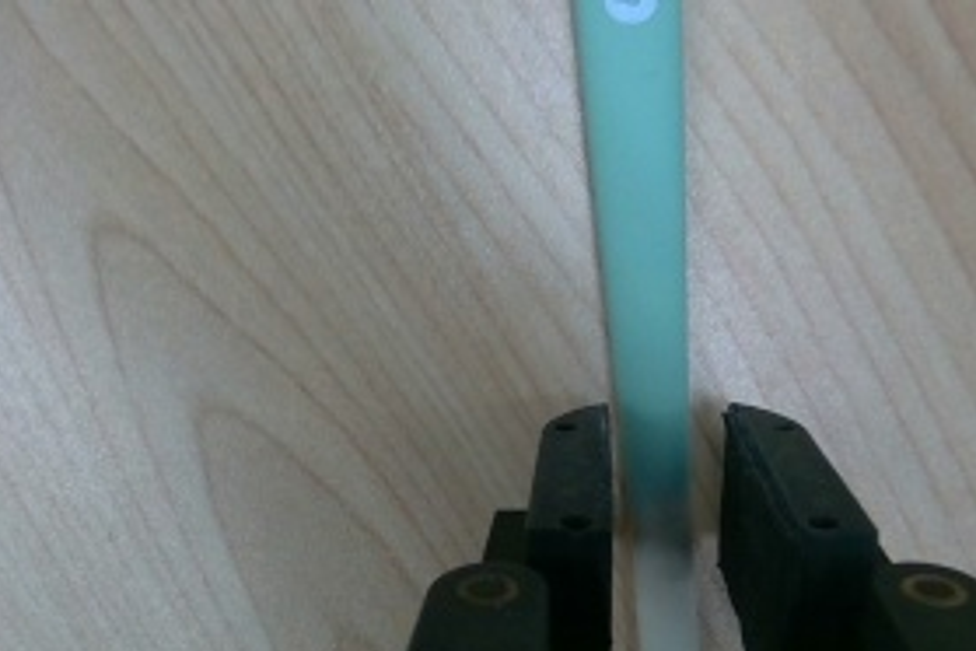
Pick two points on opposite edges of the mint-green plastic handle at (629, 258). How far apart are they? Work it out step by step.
True size ≈ 1.2 cm
Endpoints: (599, 259), (683, 257)
Apparent size = √((683 − 599)² + (259 − 257)²) = 84 px
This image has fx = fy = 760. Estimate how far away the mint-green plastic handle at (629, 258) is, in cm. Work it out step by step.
Depth = focal length × true size / apparent size = 760 × 1.2 / 84 = 10.9 cm
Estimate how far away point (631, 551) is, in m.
0.099
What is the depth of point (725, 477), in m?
0.093
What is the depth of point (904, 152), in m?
0.112
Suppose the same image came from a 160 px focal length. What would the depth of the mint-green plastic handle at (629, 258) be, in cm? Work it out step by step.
Depth = focal length × true size / apparent size = 160 × 1.2 / 84 = 2.3 cm
